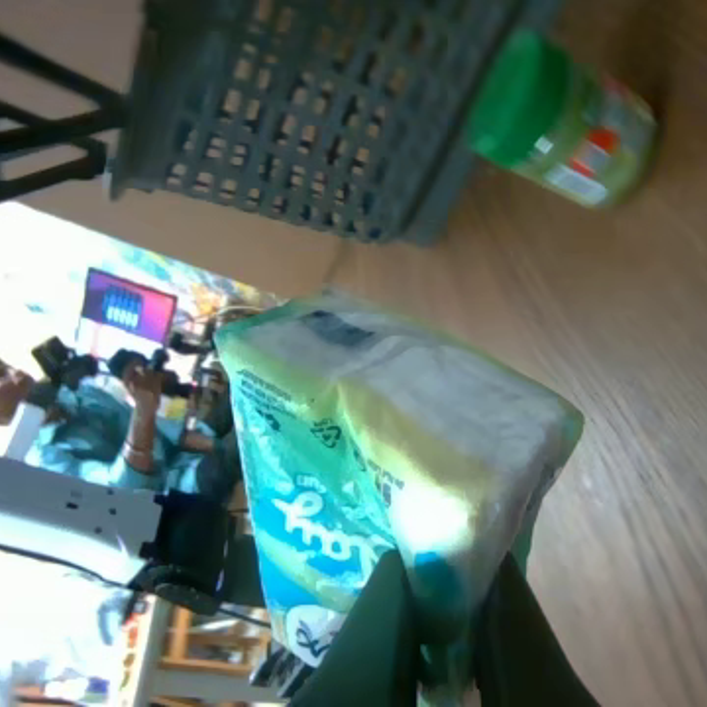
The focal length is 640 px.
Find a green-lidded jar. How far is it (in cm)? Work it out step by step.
Position in the image: (562, 126)
Edge pixels: (484, 82), (644, 162)
Apparent span = √((644 - 484)² + (162 - 82)²) = 179 px
Real span ≈ 10.0 cm
Depth = focal length × real span / apparent span = 640 × 10.0 / 179 = 35.8 cm
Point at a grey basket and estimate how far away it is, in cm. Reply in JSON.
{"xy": [301, 95], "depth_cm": 51.1}
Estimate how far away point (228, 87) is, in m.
0.493
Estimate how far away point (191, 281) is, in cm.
277.6
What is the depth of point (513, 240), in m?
0.475
